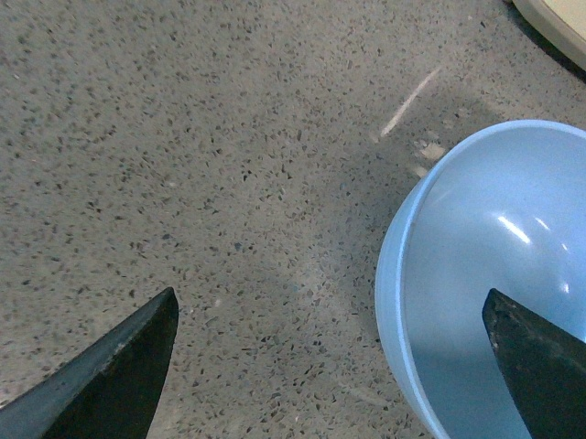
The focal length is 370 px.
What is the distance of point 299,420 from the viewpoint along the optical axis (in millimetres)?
153

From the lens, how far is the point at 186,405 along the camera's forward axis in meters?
0.143

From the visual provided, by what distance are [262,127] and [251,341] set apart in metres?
0.098

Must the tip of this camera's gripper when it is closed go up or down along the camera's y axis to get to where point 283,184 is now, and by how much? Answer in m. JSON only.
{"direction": "up", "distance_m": 0.040}

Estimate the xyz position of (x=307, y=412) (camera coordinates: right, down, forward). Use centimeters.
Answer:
(0.6, 7.9, 15.4)

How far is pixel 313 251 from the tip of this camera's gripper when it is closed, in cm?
6.8

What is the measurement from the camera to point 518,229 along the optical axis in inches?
7.15

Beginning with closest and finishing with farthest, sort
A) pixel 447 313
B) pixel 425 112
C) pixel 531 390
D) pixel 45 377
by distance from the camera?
1. pixel 531 390
2. pixel 45 377
3. pixel 447 313
4. pixel 425 112

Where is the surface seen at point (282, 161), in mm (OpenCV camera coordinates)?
(-5, -30, 173)

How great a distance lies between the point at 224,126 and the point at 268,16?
0.219ft

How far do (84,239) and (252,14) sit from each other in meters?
0.135

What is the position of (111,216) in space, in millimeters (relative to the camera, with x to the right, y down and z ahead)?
(-74, -4, 148)

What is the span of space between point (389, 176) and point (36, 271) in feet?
0.527

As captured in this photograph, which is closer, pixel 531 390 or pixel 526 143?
pixel 531 390

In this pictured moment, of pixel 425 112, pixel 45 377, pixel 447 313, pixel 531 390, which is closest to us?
pixel 531 390

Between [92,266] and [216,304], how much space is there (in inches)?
1.99

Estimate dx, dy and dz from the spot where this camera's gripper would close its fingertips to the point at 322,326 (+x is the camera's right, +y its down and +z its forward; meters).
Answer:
(0.004, 0.024, 0.062)

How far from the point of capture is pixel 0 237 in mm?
137

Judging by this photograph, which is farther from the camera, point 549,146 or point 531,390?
point 549,146

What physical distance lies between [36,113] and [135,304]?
88 millimetres

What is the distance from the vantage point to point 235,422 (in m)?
0.146

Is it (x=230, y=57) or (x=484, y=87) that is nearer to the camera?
(x=230, y=57)

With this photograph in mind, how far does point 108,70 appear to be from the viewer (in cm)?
15.9

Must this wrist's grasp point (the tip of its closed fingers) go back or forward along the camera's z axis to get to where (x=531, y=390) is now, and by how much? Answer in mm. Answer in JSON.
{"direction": "back", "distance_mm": 20}

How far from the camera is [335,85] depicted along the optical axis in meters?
0.189

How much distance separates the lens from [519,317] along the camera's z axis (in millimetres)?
86

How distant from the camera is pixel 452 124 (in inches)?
8.06
